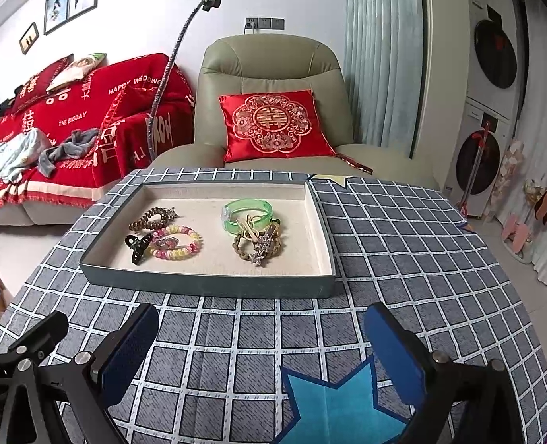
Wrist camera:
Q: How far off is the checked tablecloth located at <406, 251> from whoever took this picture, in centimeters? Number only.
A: 31.5
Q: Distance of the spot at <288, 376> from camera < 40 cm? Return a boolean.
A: true
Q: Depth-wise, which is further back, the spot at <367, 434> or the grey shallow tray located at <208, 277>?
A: grey shallow tray located at <208, 277>
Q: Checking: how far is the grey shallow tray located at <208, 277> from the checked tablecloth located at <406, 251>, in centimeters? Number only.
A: 27.2
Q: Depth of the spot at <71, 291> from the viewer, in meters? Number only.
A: 0.222
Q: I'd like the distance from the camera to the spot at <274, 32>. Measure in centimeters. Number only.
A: 127.8
